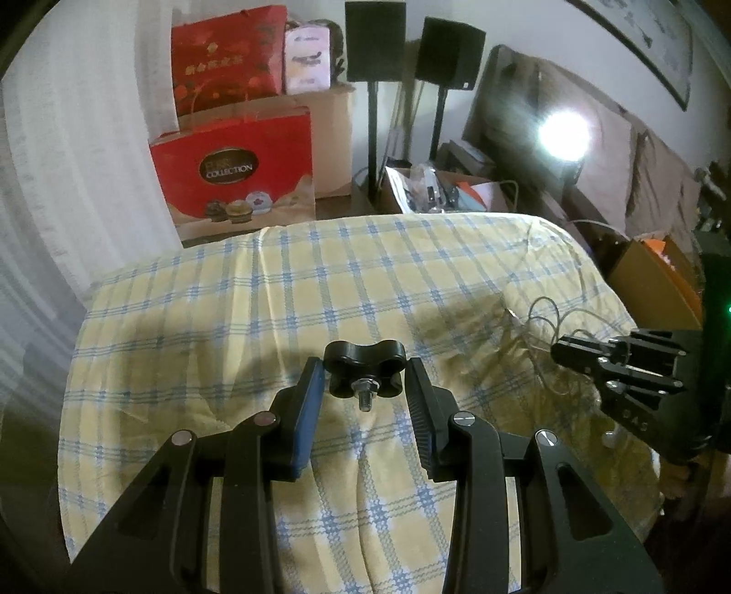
Give an estimate of the distance between pixel x=455, y=228 and pixel x=325, y=285. Use cm. A rough figure will do. Return JSON.
Answer:
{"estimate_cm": 16}
What's the straight distance from pixel x=298, y=266 over to pixel x=448, y=520 (cm)? A rough figure will do. Return JSON.
Answer:
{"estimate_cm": 23}
i need the depth for pixel x=397, y=374
Use cm. A rough figure will do. Return JSON.
Answer:
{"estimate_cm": 12}
